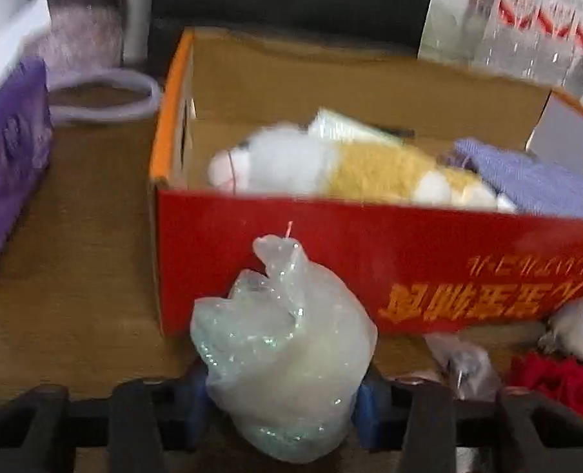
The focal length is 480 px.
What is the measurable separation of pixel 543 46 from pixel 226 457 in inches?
22.98

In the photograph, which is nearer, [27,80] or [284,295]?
[284,295]

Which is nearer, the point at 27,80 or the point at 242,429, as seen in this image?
the point at 242,429

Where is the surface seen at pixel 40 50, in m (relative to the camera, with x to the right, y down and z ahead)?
(-0.241, -0.180, 0.394)

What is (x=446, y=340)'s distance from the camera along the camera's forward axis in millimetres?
203

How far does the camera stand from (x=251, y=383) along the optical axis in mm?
121

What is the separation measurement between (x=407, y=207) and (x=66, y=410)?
121mm

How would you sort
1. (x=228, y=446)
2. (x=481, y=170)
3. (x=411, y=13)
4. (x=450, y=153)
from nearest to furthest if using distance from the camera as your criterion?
(x=228, y=446), (x=481, y=170), (x=450, y=153), (x=411, y=13)

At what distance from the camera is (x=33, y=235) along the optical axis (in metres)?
0.228

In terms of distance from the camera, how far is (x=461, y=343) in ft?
0.654

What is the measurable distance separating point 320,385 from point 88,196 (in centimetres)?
20.1

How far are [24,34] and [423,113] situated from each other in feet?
1.020

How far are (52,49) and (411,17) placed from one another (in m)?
0.343

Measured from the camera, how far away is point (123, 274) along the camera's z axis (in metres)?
0.216

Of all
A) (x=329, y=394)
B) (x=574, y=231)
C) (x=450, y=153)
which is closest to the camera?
(x=329, y=394)

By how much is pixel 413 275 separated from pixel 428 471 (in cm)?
11.9

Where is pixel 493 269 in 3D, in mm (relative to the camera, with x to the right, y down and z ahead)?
(83, 13, 186)

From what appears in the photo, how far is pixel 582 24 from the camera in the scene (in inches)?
19.44

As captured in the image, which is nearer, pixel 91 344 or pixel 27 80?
pixel 91 344

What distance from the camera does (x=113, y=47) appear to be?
0.432 m

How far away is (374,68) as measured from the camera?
0.360m

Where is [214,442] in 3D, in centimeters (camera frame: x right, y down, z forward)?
(-2.7, 7.1, 15.5)

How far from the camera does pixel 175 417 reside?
0.317ft
